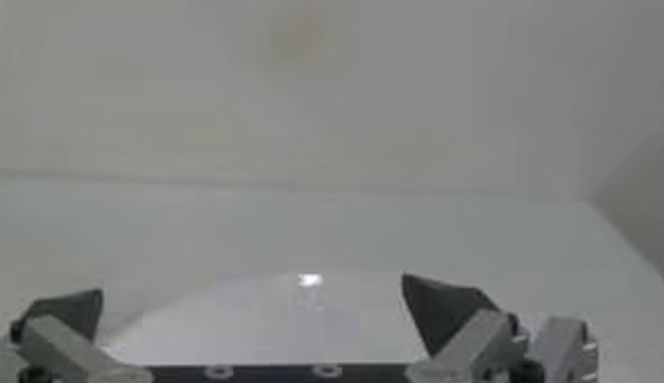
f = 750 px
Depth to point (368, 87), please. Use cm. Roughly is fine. about 64 cm
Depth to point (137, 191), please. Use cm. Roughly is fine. about 64 cm
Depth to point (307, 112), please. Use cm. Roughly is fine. about 65 cm
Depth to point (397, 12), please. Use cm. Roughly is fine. about 62 cm
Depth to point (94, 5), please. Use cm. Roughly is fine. about 59 cm
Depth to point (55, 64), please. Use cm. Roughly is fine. about 61 cm
